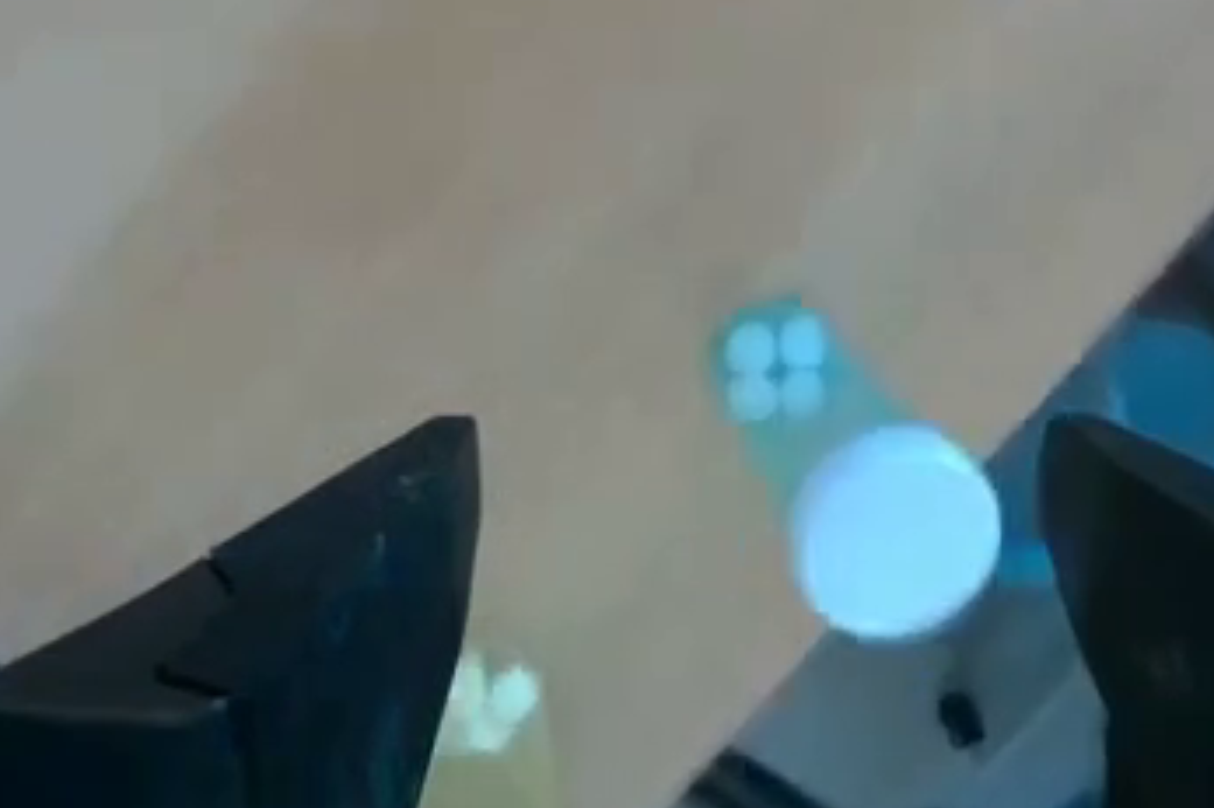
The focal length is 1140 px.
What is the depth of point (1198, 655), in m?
0.076
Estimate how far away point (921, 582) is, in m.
0.144
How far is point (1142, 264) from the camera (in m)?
0.205
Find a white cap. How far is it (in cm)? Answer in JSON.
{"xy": [893, 512], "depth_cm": 14.2}
